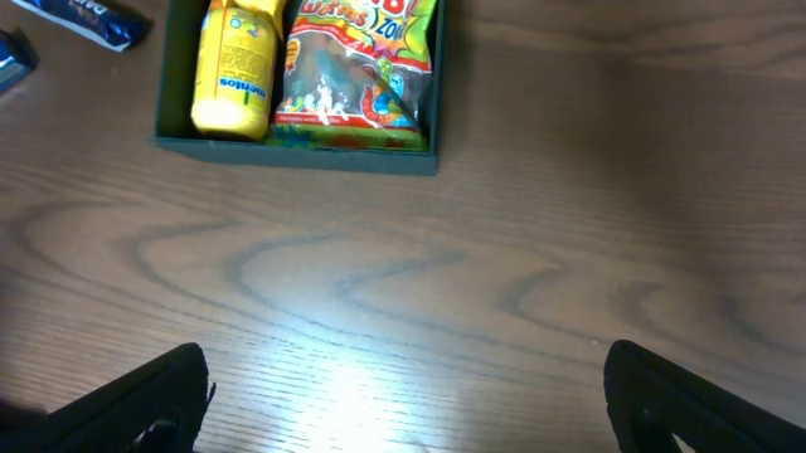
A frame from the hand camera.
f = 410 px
The side-to-side move that centers the gripper on the blue packet at (113, 25) is 25 cm to the left.
In the wrist view, the vertical jog that puts the tool tip in line with the blue packet at (113, 25) is 8 cm up.
